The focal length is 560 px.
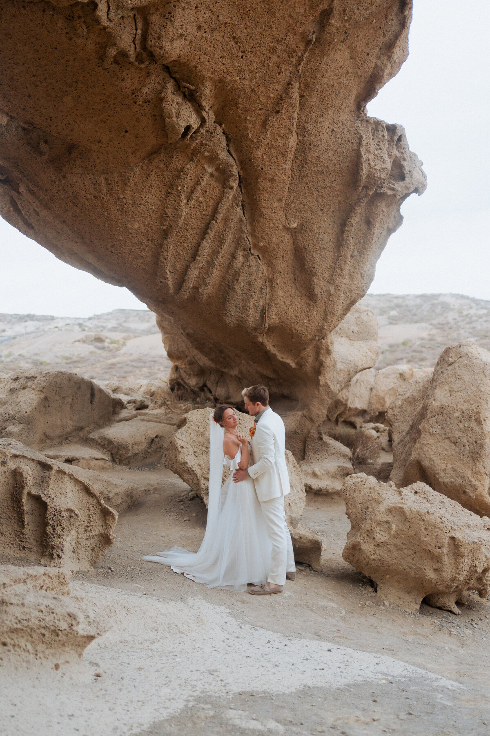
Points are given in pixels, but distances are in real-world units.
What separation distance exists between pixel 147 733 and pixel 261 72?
4.37m

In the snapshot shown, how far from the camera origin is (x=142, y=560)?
4207mm

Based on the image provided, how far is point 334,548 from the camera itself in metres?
5.14

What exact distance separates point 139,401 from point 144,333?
23.1 m

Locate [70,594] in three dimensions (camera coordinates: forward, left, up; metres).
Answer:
(2.62, 0.81, -1.06)

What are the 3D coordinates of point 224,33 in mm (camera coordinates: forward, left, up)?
(3979, 143, 2361)

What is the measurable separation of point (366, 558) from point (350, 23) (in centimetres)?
415

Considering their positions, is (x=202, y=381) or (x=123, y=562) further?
(x=202, y=381)

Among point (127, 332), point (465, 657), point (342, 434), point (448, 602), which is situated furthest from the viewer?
point (127, 332)

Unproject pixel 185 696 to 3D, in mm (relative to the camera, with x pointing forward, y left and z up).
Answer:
(2115, 223, -1232)

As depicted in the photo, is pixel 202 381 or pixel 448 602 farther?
pixel 202 381

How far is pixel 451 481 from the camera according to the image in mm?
5434

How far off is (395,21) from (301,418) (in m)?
4.43

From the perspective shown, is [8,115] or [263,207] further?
[263,207]

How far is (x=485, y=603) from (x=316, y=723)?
278cm

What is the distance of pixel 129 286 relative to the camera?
19.1 ft

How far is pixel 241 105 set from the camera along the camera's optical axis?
4.57 m

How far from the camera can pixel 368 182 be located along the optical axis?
5684mm

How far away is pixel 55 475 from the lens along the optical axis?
12.3ft

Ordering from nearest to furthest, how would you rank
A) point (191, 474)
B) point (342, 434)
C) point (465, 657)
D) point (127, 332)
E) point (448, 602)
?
point (465, 657) < point (448, 602) < point (191, 474) < point (342, 434) < point (127, 332)

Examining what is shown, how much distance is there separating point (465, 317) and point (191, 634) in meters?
35.2

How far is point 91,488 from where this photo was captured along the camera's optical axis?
152 inches

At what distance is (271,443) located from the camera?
3922mm
